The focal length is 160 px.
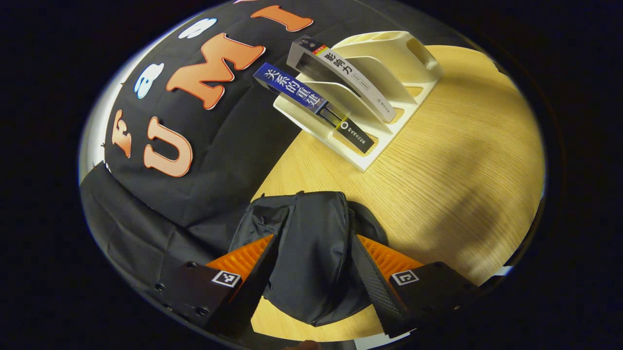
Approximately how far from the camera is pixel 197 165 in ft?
1.988

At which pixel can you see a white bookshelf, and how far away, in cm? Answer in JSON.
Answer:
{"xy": [385, 141], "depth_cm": 25.4}

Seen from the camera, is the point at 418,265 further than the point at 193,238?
No

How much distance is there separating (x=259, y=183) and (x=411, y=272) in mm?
796

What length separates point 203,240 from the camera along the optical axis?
0.825m

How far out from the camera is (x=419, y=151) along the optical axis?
197 millimetres

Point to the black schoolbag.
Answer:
(311, 252)

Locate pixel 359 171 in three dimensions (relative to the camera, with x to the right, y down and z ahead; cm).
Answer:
(9.3, -1.5, 28.5)

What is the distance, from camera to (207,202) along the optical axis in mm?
741

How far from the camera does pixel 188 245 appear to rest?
27.08 inches

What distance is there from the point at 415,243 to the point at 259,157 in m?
0.700

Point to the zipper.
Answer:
(344, 250)

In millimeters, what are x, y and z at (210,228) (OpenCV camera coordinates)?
(-661, 374, 836)

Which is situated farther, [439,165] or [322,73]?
[322,73]

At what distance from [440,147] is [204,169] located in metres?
0.847

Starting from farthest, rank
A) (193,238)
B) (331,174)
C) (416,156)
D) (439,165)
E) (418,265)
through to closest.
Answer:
(193,238) → (331,174) → (416,156) → (439,165) → (418,265)

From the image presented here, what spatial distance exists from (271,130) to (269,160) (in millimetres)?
169

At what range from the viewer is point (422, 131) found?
0.665 feet

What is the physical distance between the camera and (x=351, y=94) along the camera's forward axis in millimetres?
192

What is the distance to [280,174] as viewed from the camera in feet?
2.015
